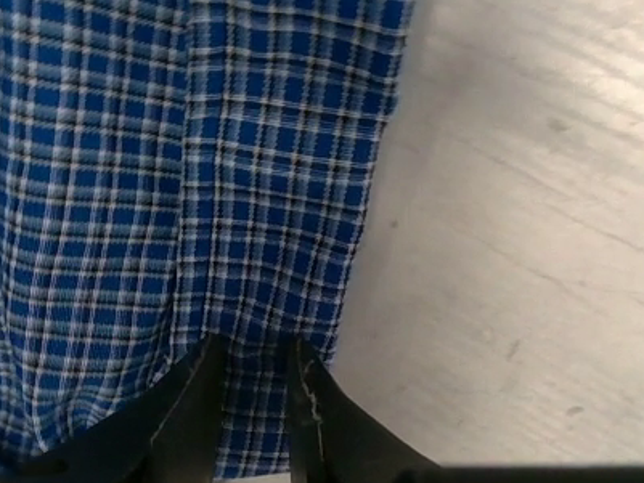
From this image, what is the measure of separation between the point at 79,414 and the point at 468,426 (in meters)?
0.094

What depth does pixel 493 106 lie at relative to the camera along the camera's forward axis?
128mm

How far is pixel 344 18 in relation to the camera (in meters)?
0.127

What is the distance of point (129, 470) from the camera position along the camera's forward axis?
7.3 cm

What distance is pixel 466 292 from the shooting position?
0.137 m

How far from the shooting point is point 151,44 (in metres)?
0.132

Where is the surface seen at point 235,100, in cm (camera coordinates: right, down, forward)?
(-1.8, -2.9, 13.1)

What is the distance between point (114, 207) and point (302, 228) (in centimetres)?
4.1

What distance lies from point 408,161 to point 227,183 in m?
0.038

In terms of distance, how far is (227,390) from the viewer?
0.147 meters

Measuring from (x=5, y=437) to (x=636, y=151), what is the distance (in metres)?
0.165

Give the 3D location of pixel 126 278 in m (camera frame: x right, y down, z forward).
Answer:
(-0.045, 0.008, 0.141)

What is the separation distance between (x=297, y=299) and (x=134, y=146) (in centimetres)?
4.9

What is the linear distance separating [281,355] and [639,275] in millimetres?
77

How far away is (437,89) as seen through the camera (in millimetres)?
129

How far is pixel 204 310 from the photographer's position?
0.465 feet

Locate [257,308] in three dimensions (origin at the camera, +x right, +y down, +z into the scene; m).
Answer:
(-0.015, 0.015, 0.142)

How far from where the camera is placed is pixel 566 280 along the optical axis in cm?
13.2
